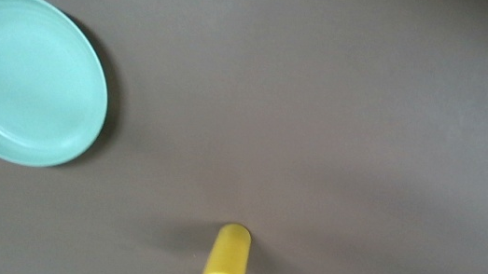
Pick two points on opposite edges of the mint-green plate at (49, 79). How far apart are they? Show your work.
Real size ≈ 18.6 cm
Edge pixels: (51, 6), (51, 165)
Size in pixels = 165 − 6 = 159 px
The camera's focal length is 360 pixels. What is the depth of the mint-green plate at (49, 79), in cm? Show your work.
Distance from the camera = focal length × real size / size in pixels = 360 × 18.6 / 159 = 42.1 cm
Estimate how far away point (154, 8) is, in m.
0.426
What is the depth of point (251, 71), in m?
0.451
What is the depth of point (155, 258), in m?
0.527
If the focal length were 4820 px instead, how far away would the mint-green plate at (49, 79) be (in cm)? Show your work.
Distance from the camera = focal length × real size / size in pixels = 4820 × 18.6 / 159 = 563.8 cm
